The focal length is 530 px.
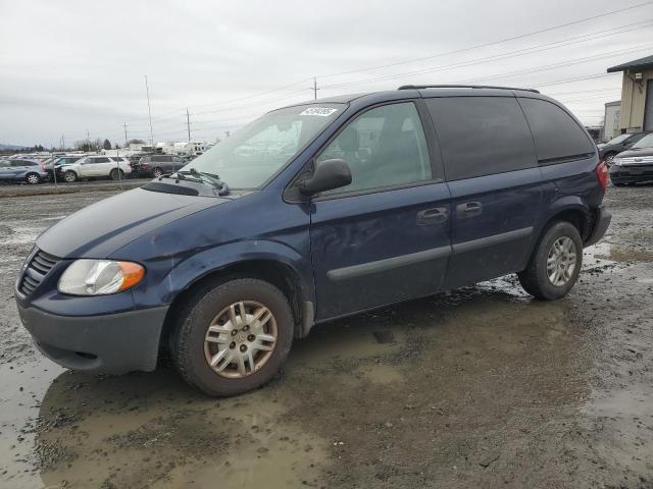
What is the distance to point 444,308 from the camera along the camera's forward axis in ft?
15.7

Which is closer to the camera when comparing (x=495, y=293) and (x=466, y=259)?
(x=466, y=259)

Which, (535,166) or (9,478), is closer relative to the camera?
(9,478)

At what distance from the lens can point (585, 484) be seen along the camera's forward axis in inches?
92.4

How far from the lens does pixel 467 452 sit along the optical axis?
2.60 meters

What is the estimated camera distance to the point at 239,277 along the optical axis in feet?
10.5

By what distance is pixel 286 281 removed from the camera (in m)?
3.41

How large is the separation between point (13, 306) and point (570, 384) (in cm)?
494

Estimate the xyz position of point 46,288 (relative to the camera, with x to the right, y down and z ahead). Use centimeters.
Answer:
(-155, 25, 296)

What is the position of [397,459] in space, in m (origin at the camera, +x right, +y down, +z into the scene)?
(0.34, 1.03, 2.56)

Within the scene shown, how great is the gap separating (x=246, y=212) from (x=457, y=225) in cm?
165

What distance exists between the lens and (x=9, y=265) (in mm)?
6988

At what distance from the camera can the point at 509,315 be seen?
4.57 meters

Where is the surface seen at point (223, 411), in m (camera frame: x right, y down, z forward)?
(-0.59, 0.96, 3.07)

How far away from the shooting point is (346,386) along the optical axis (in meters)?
3.33

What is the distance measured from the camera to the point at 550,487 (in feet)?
7.67

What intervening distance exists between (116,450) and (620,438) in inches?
100

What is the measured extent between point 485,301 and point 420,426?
2.40 m

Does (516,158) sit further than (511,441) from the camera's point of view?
Yes

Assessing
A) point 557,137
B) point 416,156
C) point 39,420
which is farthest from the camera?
point 557,137

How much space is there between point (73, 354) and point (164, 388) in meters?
0.62

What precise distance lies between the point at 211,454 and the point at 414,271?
1.88 m

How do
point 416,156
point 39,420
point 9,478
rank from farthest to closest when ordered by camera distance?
point 416,156
point 39,420
point 9,478
